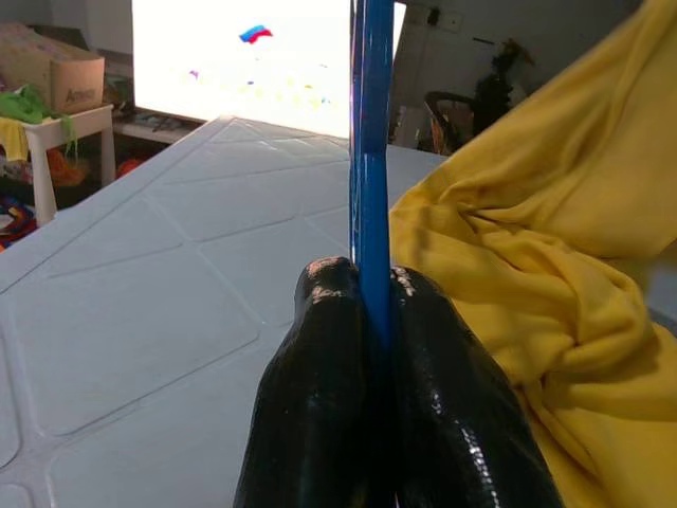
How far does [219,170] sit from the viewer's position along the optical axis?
1.534 feet

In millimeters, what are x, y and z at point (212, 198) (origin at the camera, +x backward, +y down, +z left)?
(-398, -49, 120)

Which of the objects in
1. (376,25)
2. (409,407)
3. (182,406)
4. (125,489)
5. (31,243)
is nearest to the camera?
(409,407)

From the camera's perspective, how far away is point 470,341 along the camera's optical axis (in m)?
0.07

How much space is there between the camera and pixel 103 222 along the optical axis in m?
0.32

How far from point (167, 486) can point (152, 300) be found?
0.12 m

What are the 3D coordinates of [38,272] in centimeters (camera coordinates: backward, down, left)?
(-25.1, 1.2, 17.7)

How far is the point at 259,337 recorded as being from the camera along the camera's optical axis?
0.24 metres

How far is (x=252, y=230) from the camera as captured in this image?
35.6cm

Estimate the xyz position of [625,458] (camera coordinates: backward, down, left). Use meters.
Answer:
(-0.179, 0.086, -0.118)

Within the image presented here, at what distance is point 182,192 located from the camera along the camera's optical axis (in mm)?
396

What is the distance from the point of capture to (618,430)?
0.19 meters

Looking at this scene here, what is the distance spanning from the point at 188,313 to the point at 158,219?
12.5 cm

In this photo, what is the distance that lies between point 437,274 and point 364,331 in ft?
0.52

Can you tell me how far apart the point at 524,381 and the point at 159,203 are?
0.31 meters

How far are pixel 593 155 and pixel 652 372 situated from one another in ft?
0.41

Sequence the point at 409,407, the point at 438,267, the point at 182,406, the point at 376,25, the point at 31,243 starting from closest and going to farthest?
the point at 409,407 < the point at 376,25 < the point at 182,406 < the point at 438,267 < the point at 31,243

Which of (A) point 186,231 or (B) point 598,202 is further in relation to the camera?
(A) point 186,231

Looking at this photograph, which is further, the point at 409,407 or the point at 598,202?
the point at 598,202

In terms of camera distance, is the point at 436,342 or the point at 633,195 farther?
the point at 633,195

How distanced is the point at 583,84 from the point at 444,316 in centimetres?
24.2

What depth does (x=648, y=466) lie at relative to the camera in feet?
0.58

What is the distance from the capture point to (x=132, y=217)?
1.095 feet
